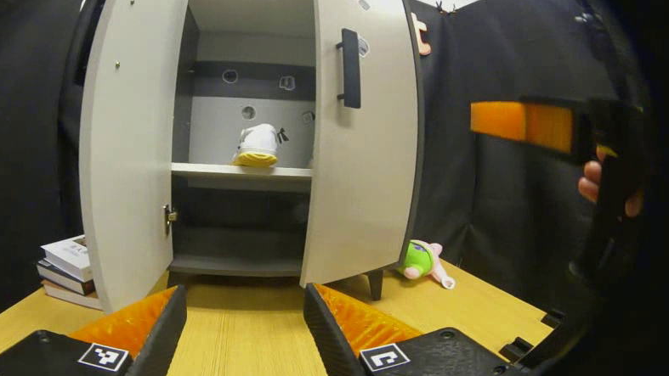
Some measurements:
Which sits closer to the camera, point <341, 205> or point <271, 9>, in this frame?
point <341, 205>
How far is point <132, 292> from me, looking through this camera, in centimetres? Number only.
27.8
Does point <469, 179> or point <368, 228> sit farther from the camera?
point <469, 179>
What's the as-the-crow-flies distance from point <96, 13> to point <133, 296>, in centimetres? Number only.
115.8
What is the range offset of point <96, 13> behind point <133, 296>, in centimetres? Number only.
24.1
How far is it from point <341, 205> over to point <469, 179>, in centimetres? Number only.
95.8
